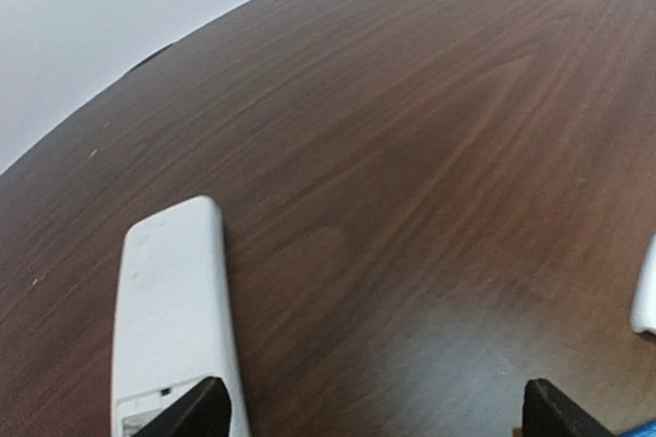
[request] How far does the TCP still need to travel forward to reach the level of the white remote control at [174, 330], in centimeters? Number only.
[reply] 3.9
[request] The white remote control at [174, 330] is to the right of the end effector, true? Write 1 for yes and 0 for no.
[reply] 0
